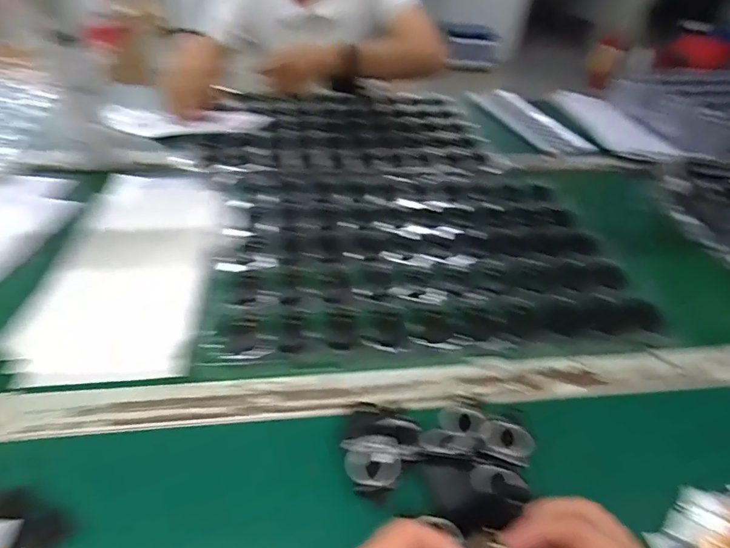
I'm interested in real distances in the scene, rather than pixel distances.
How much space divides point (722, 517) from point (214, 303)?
1.494 feet

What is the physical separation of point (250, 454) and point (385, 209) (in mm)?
355

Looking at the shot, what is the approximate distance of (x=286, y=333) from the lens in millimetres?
452

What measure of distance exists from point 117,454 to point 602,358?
1.657 ft

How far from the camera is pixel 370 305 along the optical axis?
478 mm

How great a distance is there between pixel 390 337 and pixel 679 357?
28.8cm

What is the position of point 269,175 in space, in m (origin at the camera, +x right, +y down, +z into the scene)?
(-0.139, -0.143, 0.675)

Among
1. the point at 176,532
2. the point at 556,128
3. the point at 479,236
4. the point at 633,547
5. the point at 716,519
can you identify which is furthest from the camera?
the point at 556,128

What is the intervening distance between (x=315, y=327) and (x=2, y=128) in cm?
64.7

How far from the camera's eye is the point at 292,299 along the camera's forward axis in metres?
0.482

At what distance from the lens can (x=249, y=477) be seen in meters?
0.551

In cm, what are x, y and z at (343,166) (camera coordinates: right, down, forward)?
(-3.3, -16.4, 70.5)

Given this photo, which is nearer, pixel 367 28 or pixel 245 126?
pixel 245 126

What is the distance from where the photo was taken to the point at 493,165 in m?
0.731

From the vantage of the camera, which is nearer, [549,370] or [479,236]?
[549,370]

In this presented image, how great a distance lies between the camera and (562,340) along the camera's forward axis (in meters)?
0.471

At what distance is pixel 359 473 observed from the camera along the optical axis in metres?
0.335

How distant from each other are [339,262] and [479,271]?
0.163 metres

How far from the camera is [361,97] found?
933 millimetres

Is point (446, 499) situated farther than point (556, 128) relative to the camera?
No

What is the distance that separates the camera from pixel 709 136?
3.076 feet

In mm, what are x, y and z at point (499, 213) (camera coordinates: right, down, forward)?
(191, -87, 661)

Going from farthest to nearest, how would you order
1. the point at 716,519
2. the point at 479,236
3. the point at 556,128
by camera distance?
the point at 556,128 > the point at 479,236 > the point at 716,519
